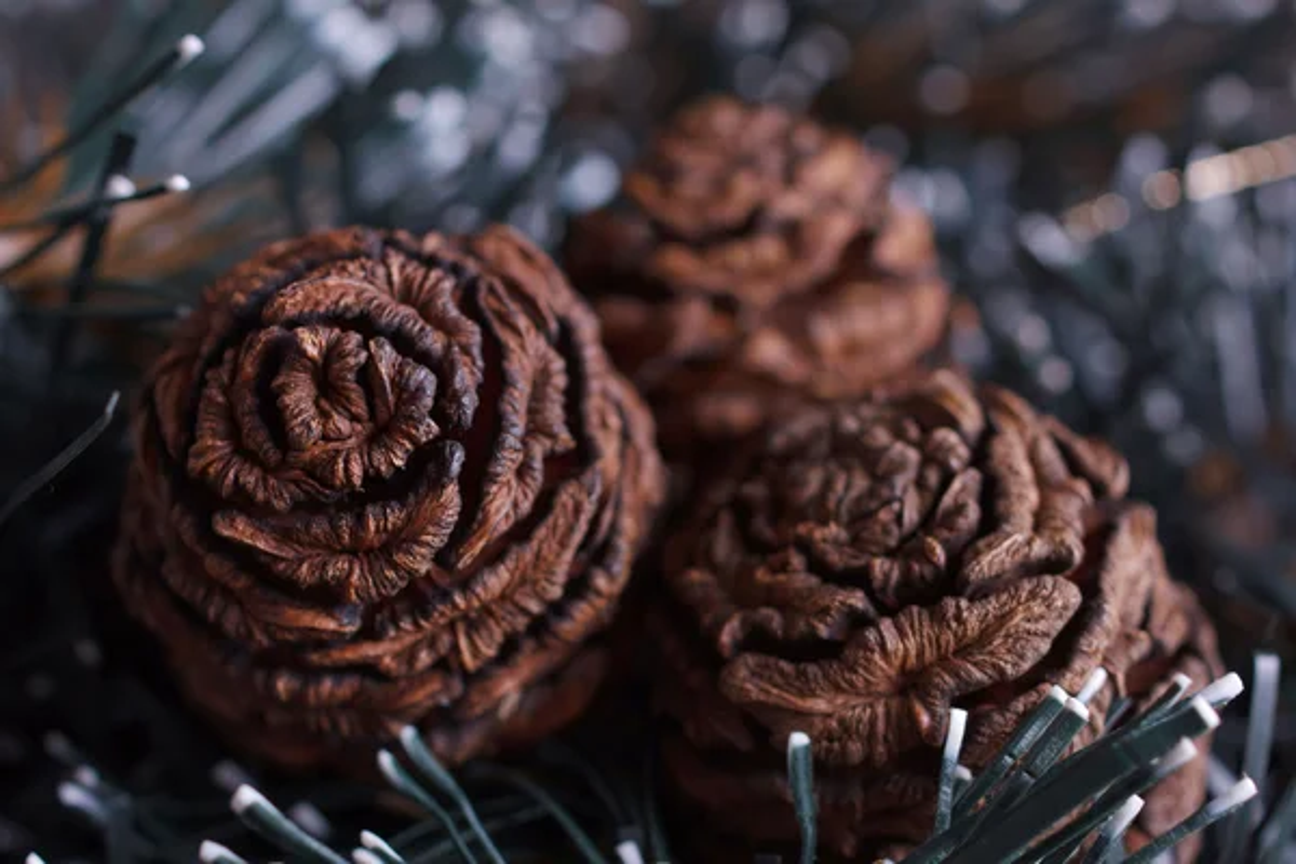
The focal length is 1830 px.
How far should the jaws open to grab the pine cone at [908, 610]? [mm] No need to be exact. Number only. 34
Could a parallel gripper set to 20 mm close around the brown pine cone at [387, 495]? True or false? false
